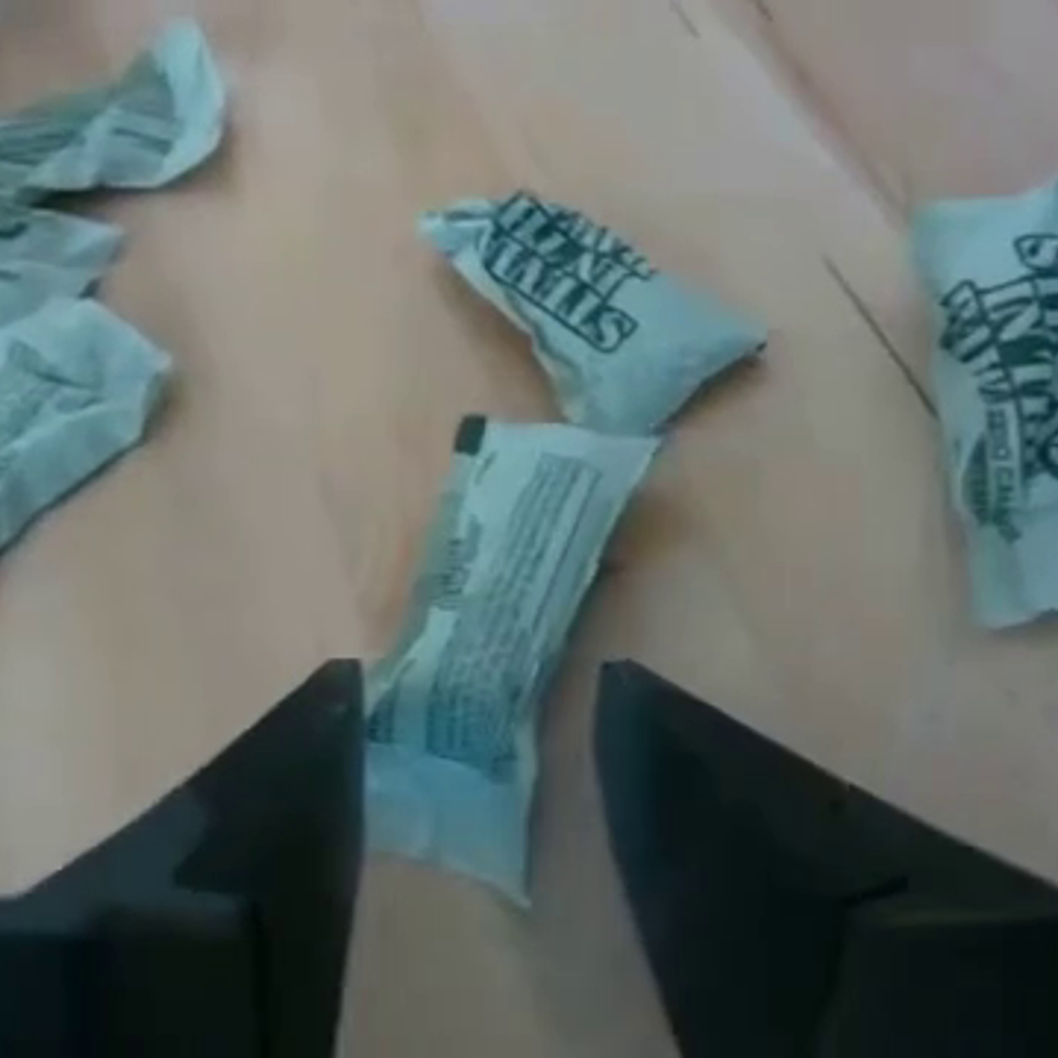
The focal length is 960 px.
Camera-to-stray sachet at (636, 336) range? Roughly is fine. Approximately 124 millimetres.
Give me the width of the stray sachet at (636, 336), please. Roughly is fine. Approximately 20 millimetres.
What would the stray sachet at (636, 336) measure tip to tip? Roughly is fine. Approximately 47 millimetres.
